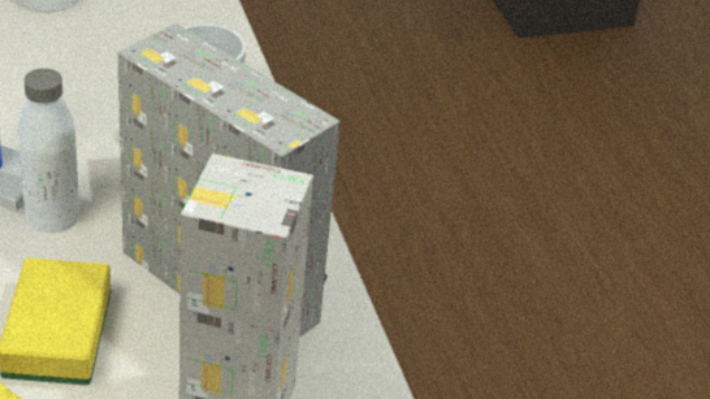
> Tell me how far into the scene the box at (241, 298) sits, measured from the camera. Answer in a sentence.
It's roughly 0.942 m from the lens.
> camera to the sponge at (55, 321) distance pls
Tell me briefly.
Around 1.068 m.
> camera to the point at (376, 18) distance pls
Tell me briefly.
About 2.890 m from the camera.
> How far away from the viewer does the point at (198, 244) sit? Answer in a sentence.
It's about 0.921 m away.
